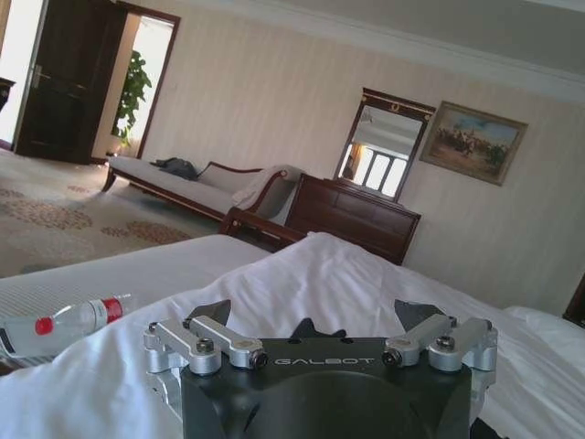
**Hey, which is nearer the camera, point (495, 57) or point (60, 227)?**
The closer one is point (60, 227).

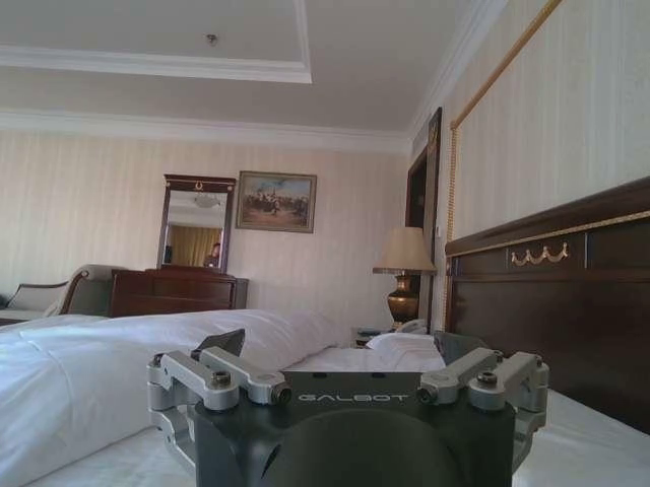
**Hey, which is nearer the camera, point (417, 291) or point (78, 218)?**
The closer one is point (417, 291).

